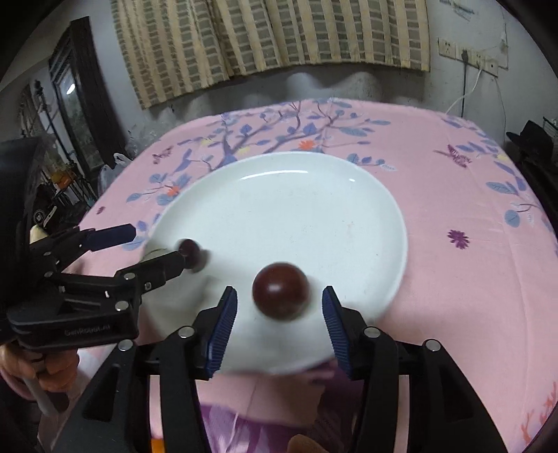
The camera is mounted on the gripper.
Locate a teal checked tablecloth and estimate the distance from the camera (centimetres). No teal checked tablecloth in this image.
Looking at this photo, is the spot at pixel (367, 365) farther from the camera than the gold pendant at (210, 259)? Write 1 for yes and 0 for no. Can't see any gold pendant.
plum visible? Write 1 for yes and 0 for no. 1
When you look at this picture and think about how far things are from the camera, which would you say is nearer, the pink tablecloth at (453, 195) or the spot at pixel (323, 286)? spot at pixel (323, 286)
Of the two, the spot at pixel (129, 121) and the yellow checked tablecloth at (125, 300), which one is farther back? Not in the image.
